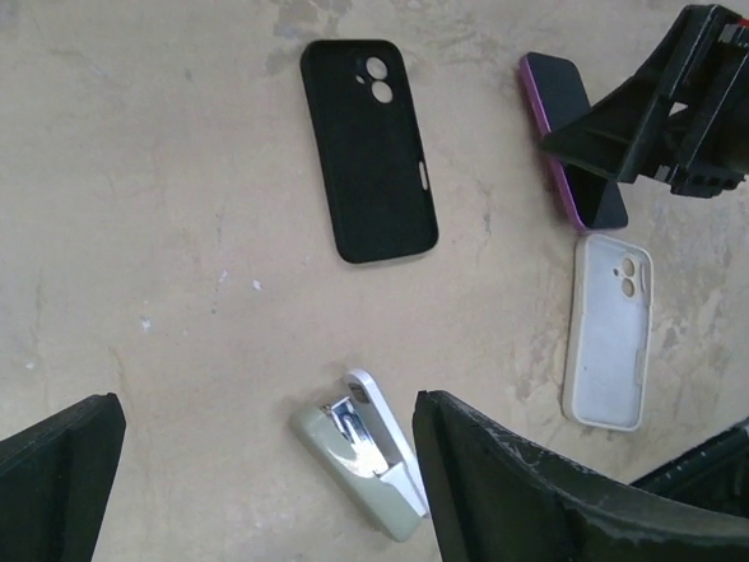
What's the span of the phone case at (x=363, y=126) along its longest direction?
Options: 153 millimeters | 36 millimeters | 74 millimeters
153 millimeters
please estimate depth for the phone case at (x=363, y=126)
Options: 530 millimeters | 184 millimeters | 372 millimeters | 262 millimeters
372 millimeters
